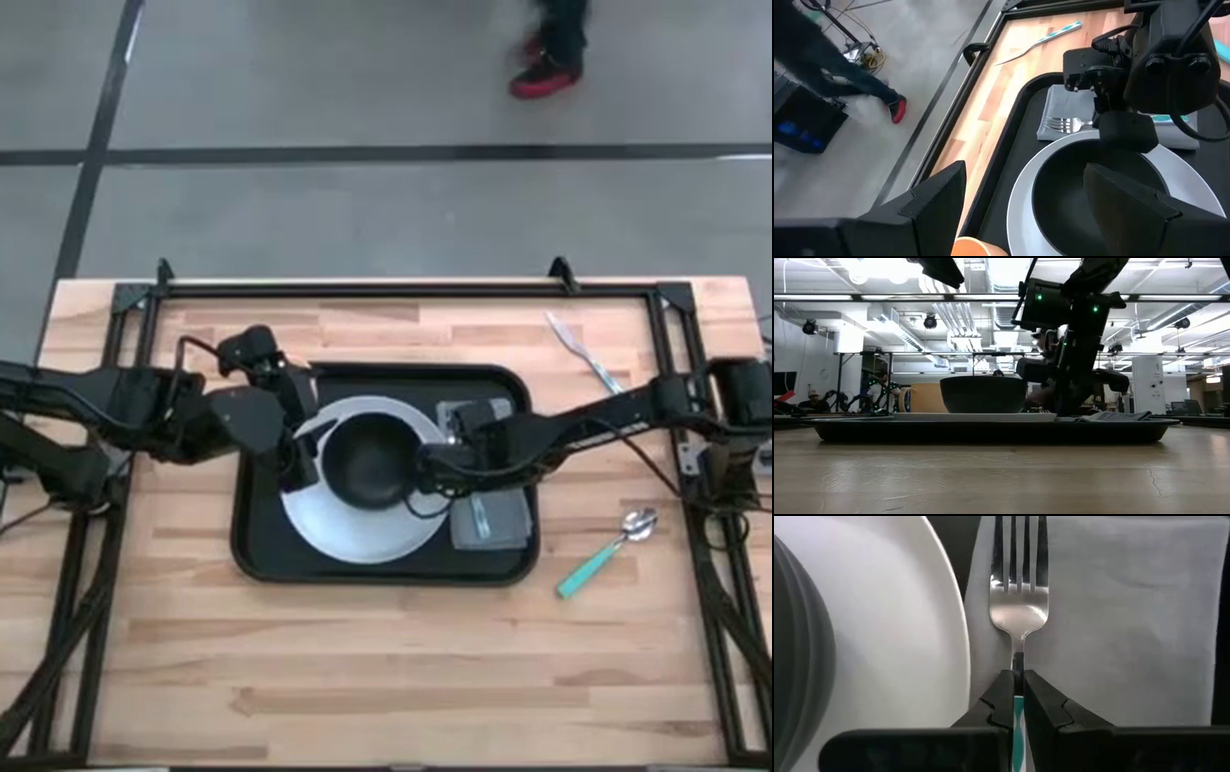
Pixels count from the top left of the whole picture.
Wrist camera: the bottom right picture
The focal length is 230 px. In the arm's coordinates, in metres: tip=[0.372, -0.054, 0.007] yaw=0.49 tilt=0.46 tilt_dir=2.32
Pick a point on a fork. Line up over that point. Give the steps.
Fork: at (1018, 583)
Where the gripper would land: (1023, 681)
Offset right in the picture ~ -0.001 m
Offset up in the picture ~ 0.048 m
Picture right, in the arm's axes = (cos(yaw), sin(yaw)) = (cos(0.49), sin(0.49)) = (0.882, 0.471)
Picture up, in the arm's axes = (-sin(yaw), cos(yaw)) = (-0.471, 0.882)
Move = offset right * picture right + offset up * picture up = -0.001 * (0.882, 0.471) + 0.048 * (-0.471, 0.882) = (-0.023, 0.042) m
New position = tip + move = (0.372, -0.054) + (-0.023, 0.042) = (0.349, -0.012) m
Length of the move = sqrt((-0.023)**2 + 0.042**2) = 0.048 m
Lined up already (within 0.02 m)? 0.048 >= 0.02, so no
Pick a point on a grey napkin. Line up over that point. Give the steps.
Grey napkin: at (1130, 622)
Where the gripper would land: (1023, 681)
Offset right in the picture ~ 0.054 m
Offset up in the picture ~ 0.029 m
Picture right, in the arm's axes = (cos(yaw), sin(yaw)) = (cos(0.49), sin(0.49)) = (0.882, 0.471)
Picture up, in the arm's axes = (-sin(yaw), cos(yaw)) = (-0.471, 0.882)
Move = offset right * picture right + offset up * picture up = 0.054 * (0.882, 0.471) + 0.029 * (-0.471, 0.882) = (0.034, 0.051) m
New position = tip + move = (0.372, -0.054) + (0.034, 0.051) = (0.406, -0.003) m
Length of the move = sqrt(0.034**2 + 0.051**2) = 0.061 m
Lined up already (within 0.02 m)? 0.061 >= 0.02, so no
